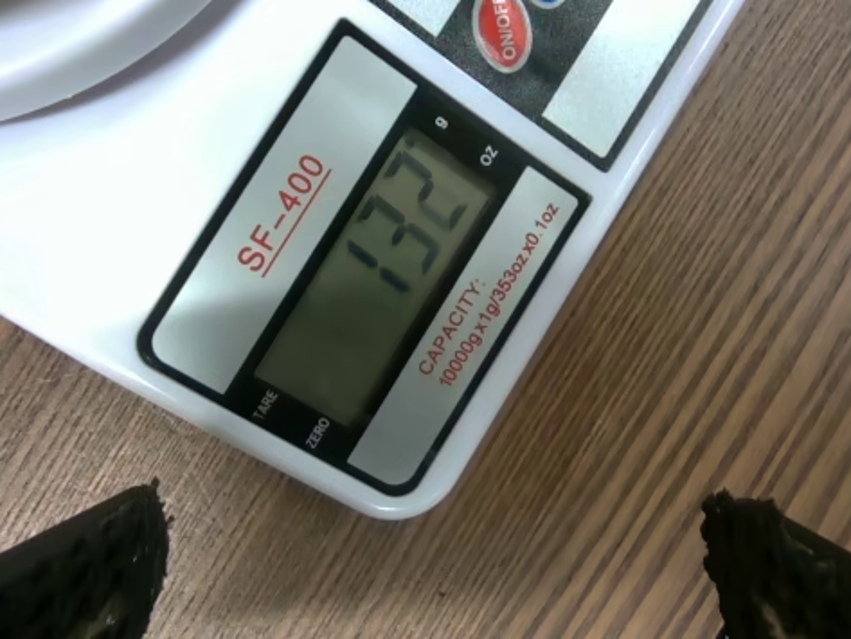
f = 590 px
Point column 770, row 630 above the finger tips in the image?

No.

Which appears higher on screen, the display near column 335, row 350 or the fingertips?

The display near column 335, row 350.

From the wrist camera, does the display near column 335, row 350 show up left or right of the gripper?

Left.

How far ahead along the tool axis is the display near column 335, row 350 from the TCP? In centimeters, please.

Roughly 2.0 centimeters.

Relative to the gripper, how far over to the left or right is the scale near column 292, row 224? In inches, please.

Left: 1.1 inches.

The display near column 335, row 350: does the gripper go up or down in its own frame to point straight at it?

Up.

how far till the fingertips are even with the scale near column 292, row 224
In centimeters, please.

Roughly 2.7 centimeters.

